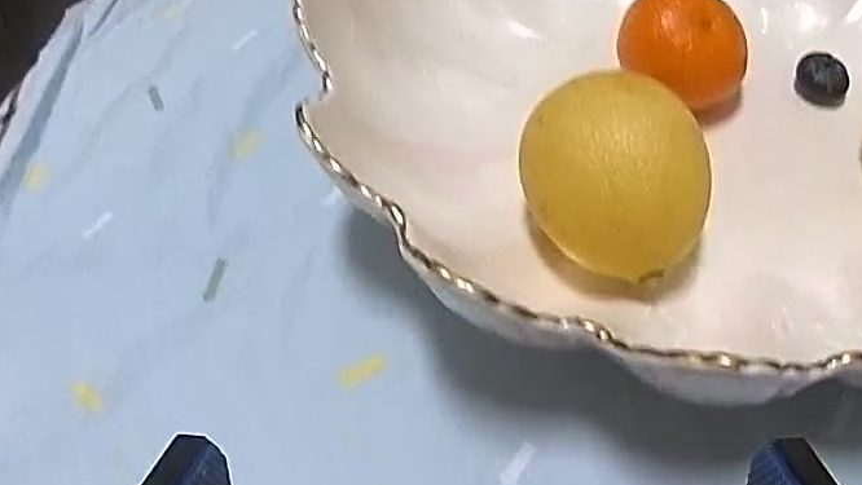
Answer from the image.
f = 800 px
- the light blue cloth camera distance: 25.8 cm
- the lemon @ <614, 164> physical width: 5.2 cm
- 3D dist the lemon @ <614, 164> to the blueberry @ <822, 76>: 11.8 cm
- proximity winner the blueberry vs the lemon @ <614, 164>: the lemon
